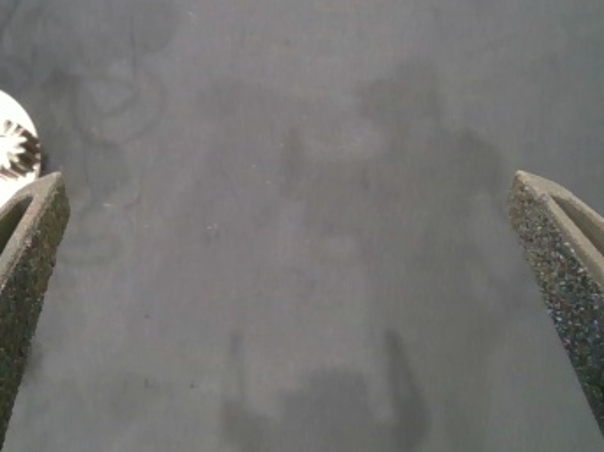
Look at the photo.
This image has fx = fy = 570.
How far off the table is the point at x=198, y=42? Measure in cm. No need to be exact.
Its height is 0 cm.

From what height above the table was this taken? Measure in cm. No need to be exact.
It's 40 cm up.

